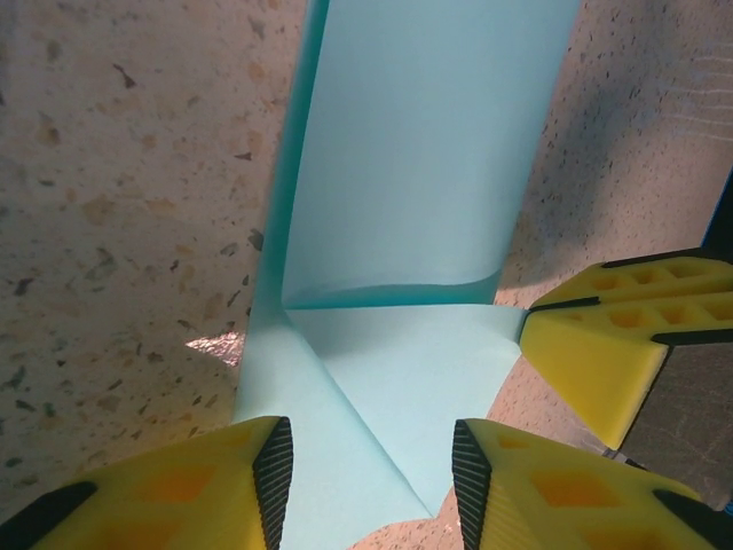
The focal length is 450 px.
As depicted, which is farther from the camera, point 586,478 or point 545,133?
point 545,133

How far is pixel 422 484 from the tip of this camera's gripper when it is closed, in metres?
0.096

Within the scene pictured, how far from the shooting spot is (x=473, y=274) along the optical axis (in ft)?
0.490

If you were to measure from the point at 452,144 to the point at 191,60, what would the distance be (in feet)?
0.237

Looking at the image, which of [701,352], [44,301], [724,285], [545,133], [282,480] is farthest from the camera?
[545,133]

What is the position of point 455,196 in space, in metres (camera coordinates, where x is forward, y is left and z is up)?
(0.128, -0.025, 0.022)

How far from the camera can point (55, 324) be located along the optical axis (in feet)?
0.216

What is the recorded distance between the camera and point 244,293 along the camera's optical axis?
3.45 inches

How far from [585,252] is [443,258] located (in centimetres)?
12.7

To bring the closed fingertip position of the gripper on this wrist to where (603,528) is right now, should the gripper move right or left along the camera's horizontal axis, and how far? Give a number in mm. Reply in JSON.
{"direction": "right", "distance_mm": 29}

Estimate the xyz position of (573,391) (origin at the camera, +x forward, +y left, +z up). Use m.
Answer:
(0.133, -0.062, -0.035)

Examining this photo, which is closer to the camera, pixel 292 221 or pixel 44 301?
pixel 44 301

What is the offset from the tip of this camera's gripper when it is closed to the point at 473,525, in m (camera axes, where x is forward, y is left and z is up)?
(-0.015, -0.018, -0.010)

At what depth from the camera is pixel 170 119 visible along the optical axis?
6.8cm

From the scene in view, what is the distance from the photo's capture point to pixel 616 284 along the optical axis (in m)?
0.148

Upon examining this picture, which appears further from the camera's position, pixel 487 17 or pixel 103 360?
pixel 487 17

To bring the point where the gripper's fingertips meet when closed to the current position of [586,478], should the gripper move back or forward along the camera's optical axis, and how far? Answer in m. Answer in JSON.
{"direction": "back", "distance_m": 0.027}

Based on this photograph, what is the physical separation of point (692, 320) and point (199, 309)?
0.125 meters

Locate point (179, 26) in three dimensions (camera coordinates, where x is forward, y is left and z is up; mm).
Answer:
(64, 27, 36)

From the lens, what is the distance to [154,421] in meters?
0.083

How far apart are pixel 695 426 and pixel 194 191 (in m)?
0.135

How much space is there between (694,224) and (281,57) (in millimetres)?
482

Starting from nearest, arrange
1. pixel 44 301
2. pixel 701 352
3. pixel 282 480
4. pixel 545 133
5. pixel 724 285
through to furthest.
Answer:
pixel 44 301 → pixel 282 480 → pixel 701 352 → pixel 724 285 → pixel 545 133

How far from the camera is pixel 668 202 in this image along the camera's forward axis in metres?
0.319

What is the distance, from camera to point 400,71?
97mm

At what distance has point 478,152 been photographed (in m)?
0.129

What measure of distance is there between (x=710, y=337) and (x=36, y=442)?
144 millimetres
